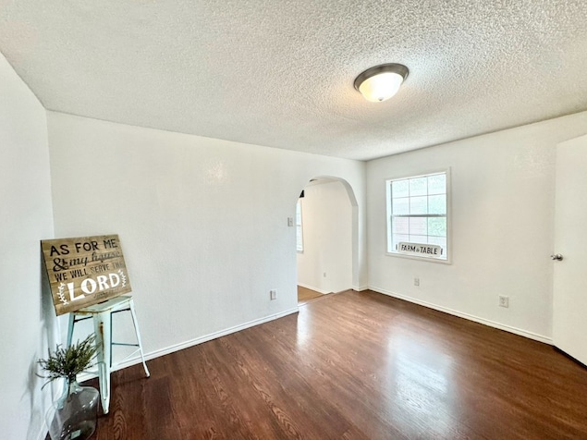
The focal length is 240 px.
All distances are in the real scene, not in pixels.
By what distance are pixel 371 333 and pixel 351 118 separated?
2343 mm

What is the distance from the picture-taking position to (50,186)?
76.8 inches

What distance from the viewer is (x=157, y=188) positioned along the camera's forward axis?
244 centimetres

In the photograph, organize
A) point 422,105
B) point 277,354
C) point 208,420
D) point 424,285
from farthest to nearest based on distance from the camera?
point 424,285, point 277,354, point 422,105, point 208,420

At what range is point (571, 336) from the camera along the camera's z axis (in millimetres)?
2227

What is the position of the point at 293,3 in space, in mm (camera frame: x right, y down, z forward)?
(-1, -913, 1029)

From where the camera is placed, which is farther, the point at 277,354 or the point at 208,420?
the point at 277,354

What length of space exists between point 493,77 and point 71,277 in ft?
10.8

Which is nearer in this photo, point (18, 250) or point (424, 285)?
point (18, 250)

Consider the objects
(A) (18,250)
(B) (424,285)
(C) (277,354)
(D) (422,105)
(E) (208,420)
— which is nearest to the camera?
(A) (18,250)

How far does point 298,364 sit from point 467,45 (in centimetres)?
263

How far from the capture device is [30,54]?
1.29 m

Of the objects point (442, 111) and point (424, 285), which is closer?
point (442, 111)

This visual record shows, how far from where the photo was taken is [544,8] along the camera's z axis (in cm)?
108

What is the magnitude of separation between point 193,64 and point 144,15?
369mm

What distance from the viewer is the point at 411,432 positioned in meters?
1.55

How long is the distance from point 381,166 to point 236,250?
2.75 metres

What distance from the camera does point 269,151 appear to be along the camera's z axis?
10.5ft

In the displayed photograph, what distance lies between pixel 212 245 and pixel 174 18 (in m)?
2.11

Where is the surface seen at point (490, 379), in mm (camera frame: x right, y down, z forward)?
(1611, 1306, 2004)

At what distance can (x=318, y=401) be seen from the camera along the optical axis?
1.81 m

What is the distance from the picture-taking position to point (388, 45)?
1300 mm

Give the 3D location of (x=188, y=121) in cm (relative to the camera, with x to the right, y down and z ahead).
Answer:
(-99, -92, 228)
